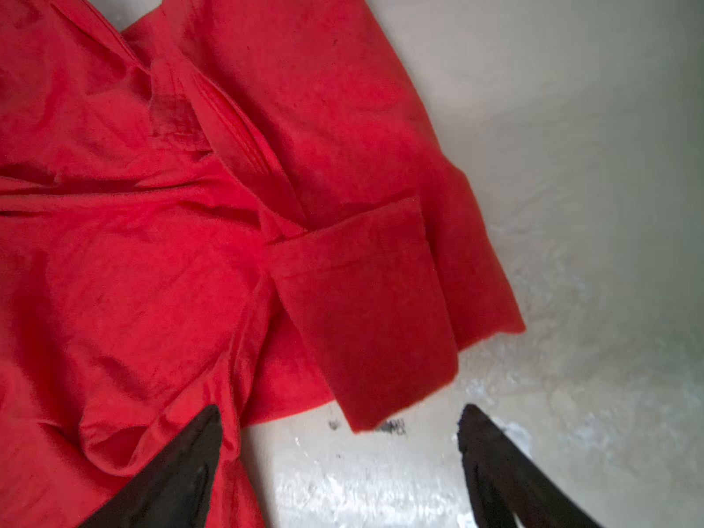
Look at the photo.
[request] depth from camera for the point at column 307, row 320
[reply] 14.0 cm.
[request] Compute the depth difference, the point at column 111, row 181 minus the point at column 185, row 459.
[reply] 13.8 cm.
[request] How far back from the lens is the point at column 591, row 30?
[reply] 15.0 cm.
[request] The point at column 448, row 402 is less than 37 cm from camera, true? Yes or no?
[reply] Yes.
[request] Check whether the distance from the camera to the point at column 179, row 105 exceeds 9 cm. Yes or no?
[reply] Yes.
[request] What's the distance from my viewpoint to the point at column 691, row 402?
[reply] 12.8 cm.
